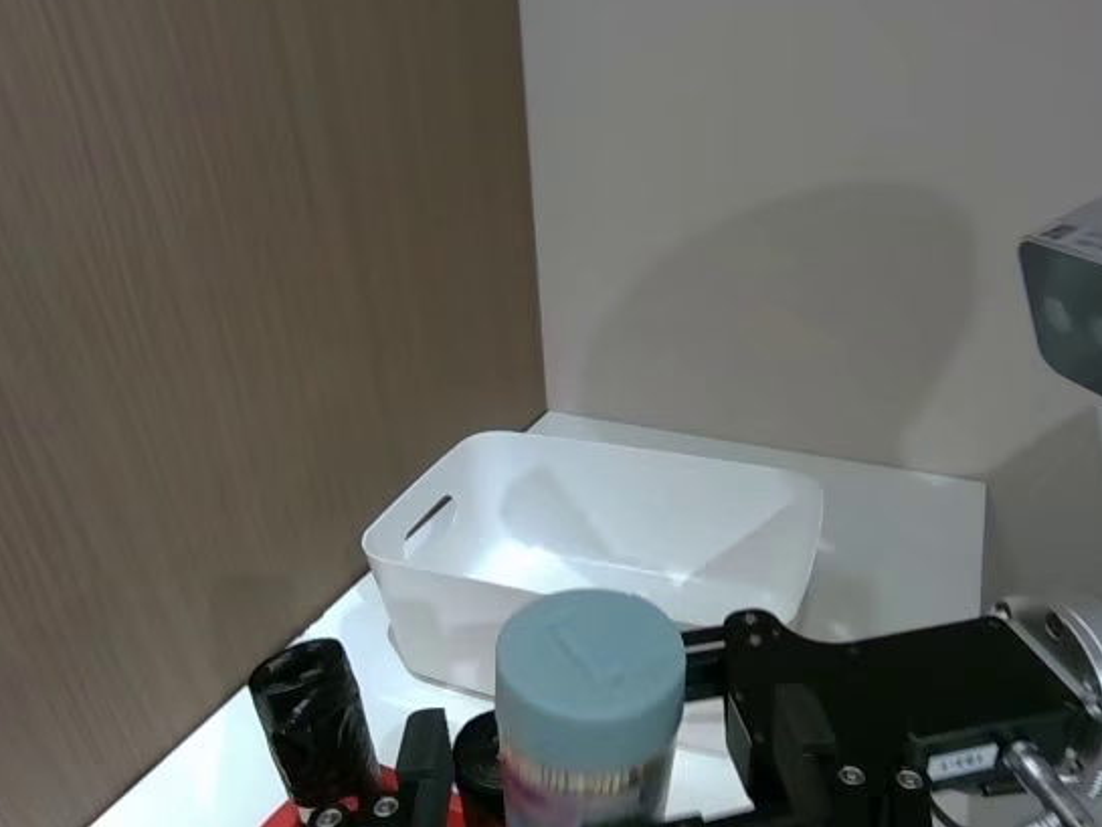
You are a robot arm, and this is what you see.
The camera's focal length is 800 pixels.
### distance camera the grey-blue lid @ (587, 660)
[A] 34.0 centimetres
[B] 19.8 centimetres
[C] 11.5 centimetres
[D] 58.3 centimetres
[B]

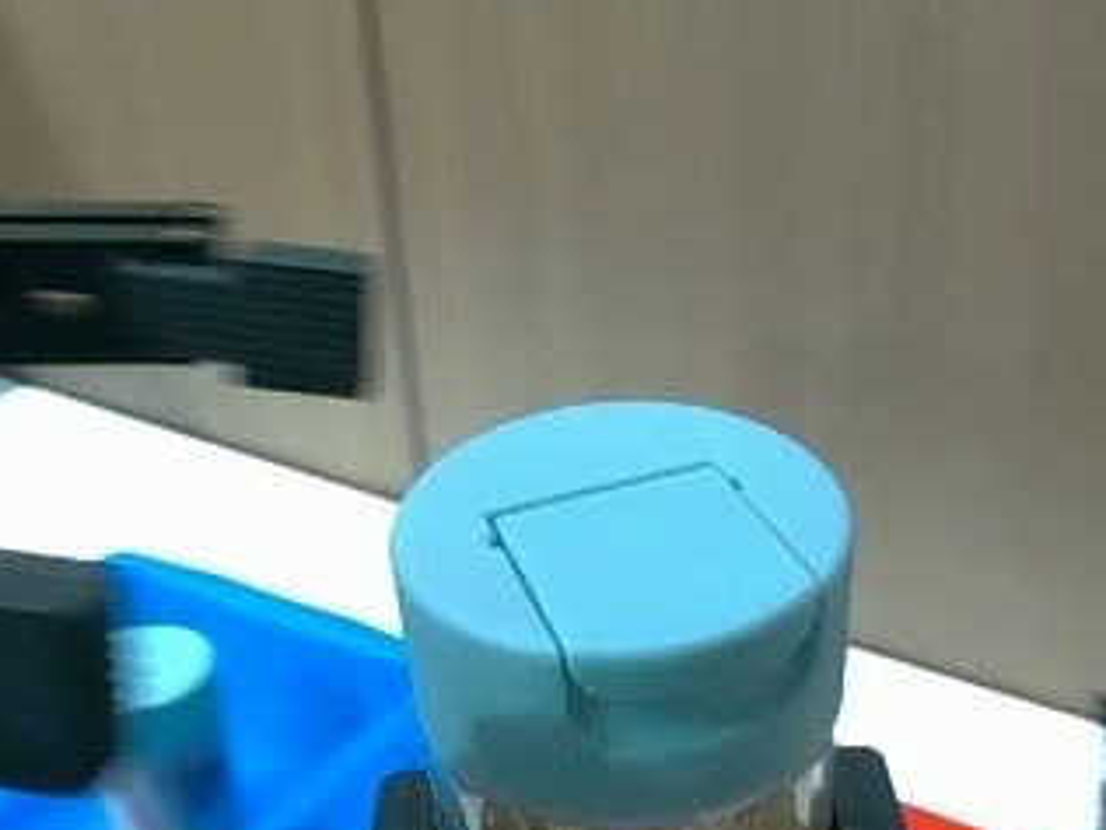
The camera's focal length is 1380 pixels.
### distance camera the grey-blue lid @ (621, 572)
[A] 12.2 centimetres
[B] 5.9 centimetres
[A]

